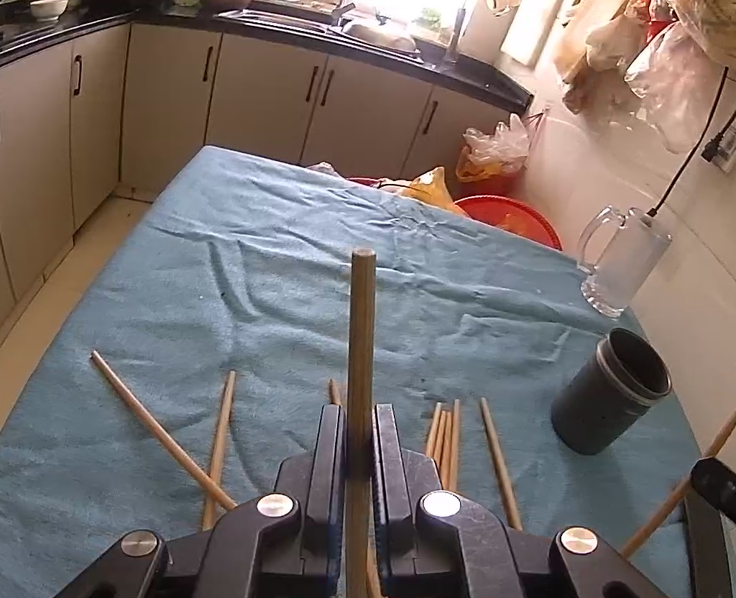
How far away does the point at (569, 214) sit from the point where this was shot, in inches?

41.6 in.

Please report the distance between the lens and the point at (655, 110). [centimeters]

64.2 cm.

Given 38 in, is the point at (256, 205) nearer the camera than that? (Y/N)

Y.

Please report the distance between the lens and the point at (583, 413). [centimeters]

35.7 cm.

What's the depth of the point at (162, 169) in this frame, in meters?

1.549 m.

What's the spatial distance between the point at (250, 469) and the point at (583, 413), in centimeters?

28.7 cm.

